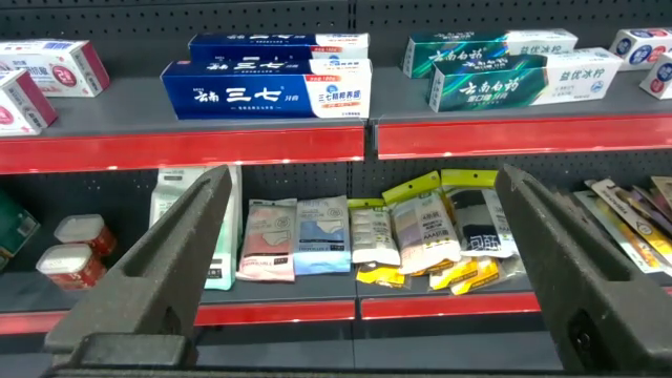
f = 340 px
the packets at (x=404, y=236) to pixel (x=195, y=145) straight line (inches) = 21.3
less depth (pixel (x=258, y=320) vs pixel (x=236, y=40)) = pixel (x=236, y=40)
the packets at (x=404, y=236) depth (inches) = 31.5
